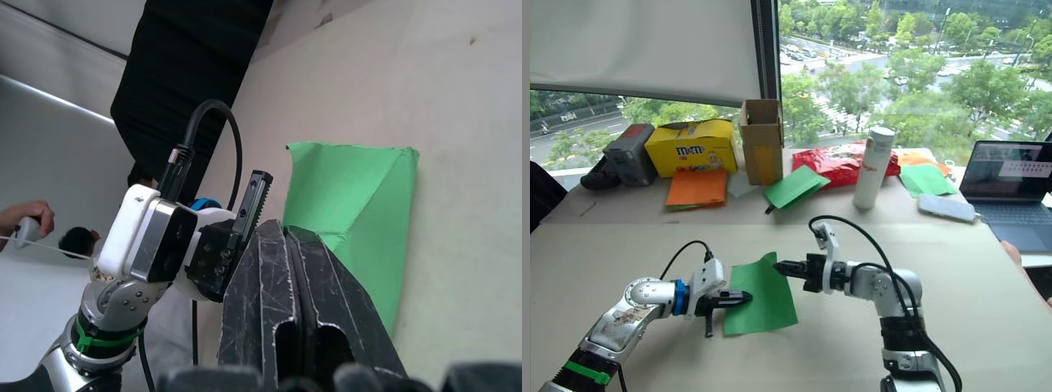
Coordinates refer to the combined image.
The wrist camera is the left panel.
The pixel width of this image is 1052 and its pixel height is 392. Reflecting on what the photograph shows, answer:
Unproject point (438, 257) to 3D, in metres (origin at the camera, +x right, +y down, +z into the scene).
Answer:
(0.073, 0.026, 0.130)

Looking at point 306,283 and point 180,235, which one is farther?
point 180,235

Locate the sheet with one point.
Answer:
(352, 196)

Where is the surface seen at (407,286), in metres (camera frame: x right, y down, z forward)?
(0.064, 0.041, 0.139)

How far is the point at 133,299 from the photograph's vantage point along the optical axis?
210 millimetres

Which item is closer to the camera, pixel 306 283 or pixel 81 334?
pixel 306 283

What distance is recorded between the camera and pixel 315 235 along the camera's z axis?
0.08 m

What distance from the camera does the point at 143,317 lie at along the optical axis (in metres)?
0.23

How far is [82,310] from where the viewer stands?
0.770 ft

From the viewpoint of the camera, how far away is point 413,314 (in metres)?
0.13

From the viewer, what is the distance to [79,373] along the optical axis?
9.75 inches

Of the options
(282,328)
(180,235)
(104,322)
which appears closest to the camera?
(282,328)

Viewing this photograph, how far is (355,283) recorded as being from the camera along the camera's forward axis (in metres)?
0.07

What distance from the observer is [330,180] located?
13.7 centimetres

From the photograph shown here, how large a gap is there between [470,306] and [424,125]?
9.1 cm

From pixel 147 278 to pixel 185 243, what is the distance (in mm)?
30

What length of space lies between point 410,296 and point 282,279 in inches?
3.85

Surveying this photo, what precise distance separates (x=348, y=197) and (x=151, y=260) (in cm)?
9.6
